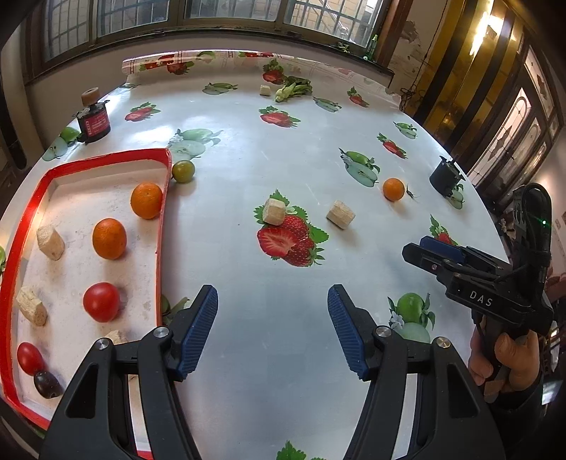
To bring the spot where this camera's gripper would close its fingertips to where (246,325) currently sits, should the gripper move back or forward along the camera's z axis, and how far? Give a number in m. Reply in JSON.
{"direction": "forward", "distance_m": 0.032}

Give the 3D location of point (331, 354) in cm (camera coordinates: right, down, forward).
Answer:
(5.1, 10.4, 15.9)

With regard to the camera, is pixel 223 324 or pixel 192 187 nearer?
pixel 223 324

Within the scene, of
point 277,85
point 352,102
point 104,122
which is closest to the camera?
point 104,122

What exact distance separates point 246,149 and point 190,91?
0.273m

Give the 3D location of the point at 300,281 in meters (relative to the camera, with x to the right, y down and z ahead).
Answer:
(0.026, 0.045, 0.194)

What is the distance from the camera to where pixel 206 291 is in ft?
0.350

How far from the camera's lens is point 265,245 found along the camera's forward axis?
209mm

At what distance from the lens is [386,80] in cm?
103.9

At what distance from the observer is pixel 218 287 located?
0.176 metres

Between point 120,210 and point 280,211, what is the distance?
0.173m

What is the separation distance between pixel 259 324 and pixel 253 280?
0.039 metres

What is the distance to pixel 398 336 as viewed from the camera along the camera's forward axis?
68mm

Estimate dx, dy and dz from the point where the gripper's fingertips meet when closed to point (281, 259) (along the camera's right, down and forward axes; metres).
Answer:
(0.009, -0.009, 0.073)

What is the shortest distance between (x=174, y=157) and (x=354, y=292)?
271mm

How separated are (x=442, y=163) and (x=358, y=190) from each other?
0.805ft

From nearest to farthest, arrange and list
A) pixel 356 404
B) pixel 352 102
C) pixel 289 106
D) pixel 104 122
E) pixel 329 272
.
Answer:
pixel 356 404 → pixel 329 272 → pixel 104 122 → pixel 289 106 → pixel 352 102

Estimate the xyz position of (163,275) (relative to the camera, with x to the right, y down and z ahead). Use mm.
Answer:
(-94, 38, 171)

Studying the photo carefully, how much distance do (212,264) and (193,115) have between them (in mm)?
286

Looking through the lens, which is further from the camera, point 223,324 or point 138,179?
point 138,179

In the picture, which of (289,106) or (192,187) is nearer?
(192,187)

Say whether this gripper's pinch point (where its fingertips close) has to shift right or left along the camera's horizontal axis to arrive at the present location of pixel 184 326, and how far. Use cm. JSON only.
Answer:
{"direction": "left", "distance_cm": 3.6}

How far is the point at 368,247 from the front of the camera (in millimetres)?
231

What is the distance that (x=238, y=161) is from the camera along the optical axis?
27.2cm

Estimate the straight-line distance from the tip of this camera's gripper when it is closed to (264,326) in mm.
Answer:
54

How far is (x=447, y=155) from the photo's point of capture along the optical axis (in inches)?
15.84

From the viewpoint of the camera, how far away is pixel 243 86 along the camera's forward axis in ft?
1.481
